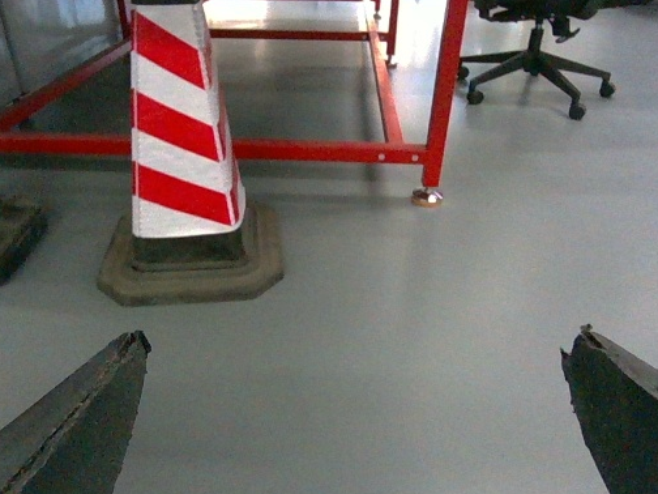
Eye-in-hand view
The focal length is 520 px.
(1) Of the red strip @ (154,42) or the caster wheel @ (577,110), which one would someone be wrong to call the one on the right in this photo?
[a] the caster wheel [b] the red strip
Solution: [b] the red strip
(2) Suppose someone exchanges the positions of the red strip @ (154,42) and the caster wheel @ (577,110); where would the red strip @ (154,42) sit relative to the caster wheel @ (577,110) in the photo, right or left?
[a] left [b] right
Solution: [b] right
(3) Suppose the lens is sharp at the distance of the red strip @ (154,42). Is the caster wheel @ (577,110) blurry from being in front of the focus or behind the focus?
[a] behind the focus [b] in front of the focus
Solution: [a] behind the focus
